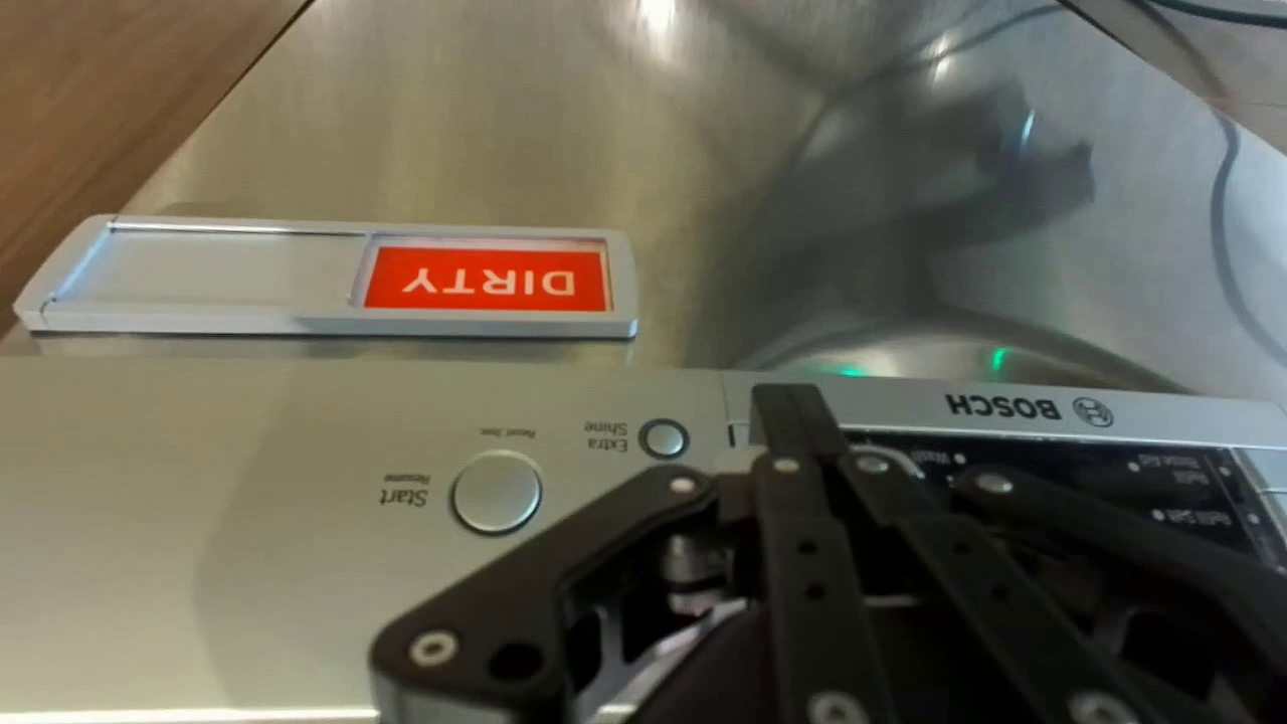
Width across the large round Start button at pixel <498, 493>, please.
2.2 centimetres
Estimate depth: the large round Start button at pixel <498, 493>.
17.9 centimetres
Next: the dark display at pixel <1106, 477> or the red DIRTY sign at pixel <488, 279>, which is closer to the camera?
The dark display
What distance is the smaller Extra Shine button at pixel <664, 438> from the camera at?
19.4 centimetres
